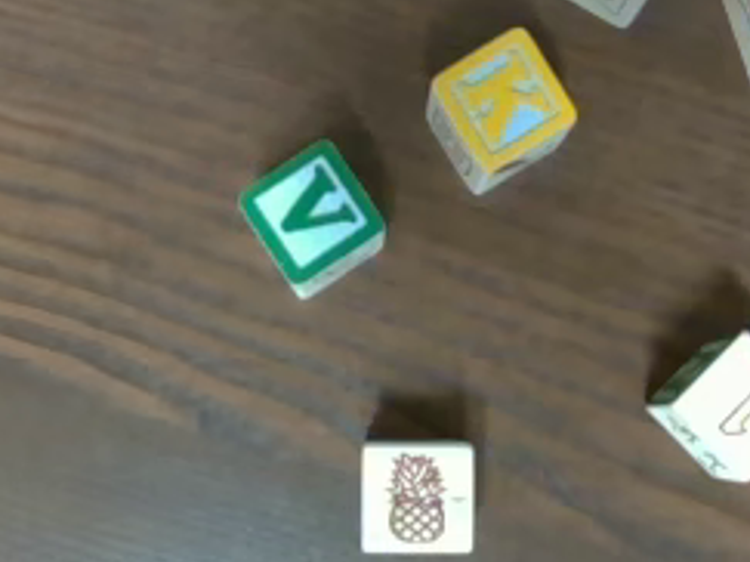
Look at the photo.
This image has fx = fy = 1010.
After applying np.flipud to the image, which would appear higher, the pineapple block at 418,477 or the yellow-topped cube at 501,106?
the pineapple block
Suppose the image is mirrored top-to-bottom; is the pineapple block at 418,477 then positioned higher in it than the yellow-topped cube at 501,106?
yes
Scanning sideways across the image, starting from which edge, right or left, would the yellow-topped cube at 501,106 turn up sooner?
right
